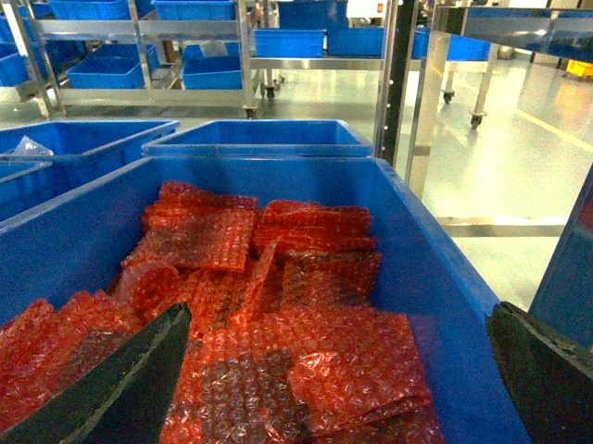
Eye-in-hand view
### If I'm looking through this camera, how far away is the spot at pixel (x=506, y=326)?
4 in

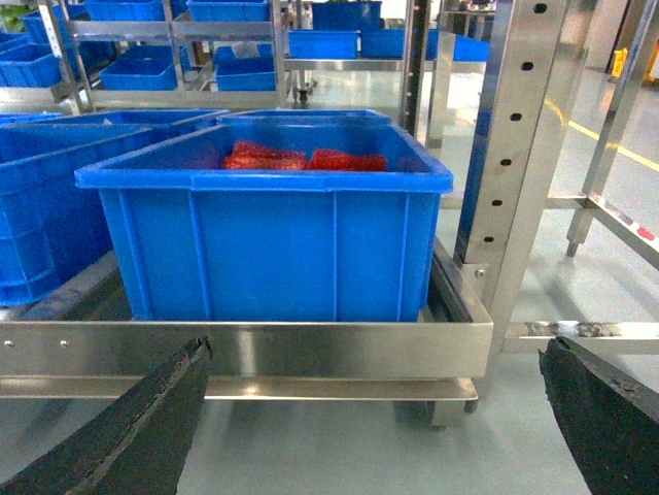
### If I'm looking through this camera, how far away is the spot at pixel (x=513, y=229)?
21 in

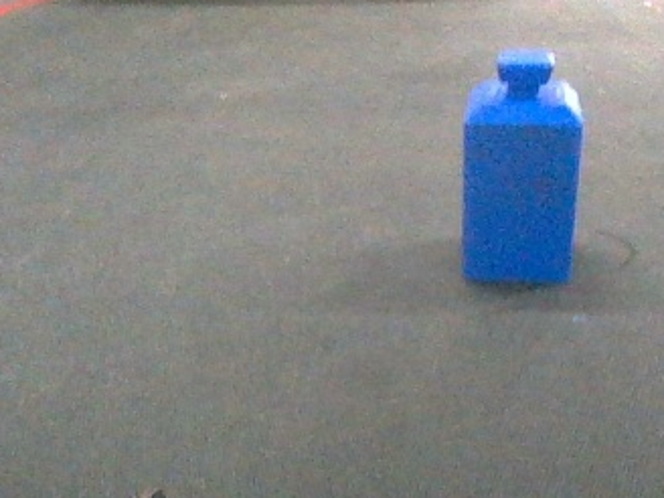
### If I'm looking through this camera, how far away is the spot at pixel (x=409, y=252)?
15 in

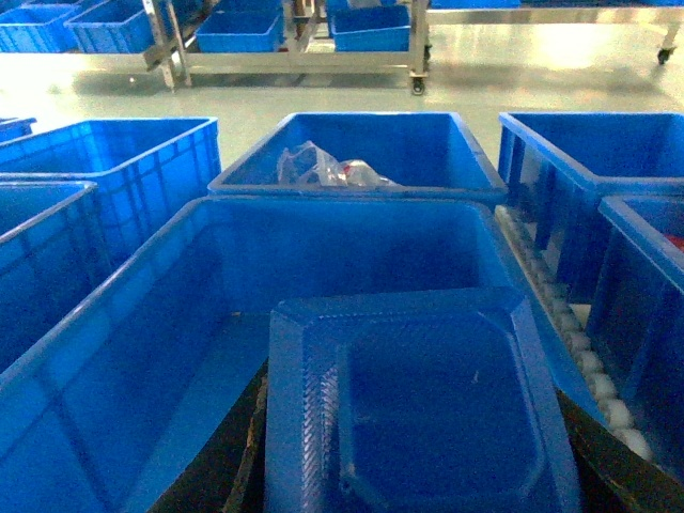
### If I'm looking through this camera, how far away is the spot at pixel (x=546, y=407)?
3 in

